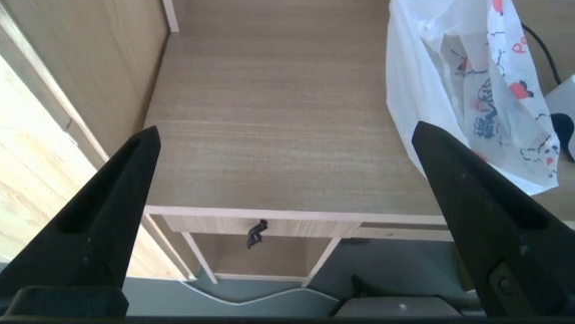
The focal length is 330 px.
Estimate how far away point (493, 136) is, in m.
0.446
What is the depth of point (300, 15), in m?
0.598
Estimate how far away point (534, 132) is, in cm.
39.9
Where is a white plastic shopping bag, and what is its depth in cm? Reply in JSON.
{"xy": [462, 84], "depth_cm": 50.3}
